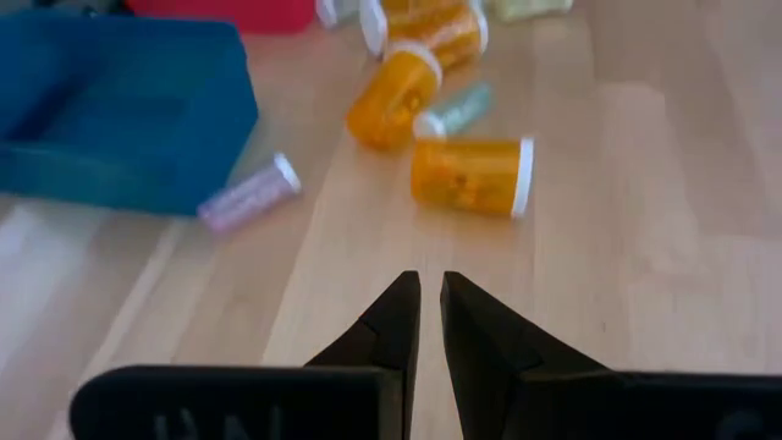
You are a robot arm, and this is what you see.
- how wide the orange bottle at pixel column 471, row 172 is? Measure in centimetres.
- roughly 4.2 cm
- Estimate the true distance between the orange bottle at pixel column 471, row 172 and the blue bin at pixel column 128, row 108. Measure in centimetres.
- It comes to 28.7 cm.
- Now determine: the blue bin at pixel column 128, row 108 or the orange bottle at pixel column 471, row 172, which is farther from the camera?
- The blue bin, by depth.
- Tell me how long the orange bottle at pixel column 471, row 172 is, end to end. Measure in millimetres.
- About 70 mm.
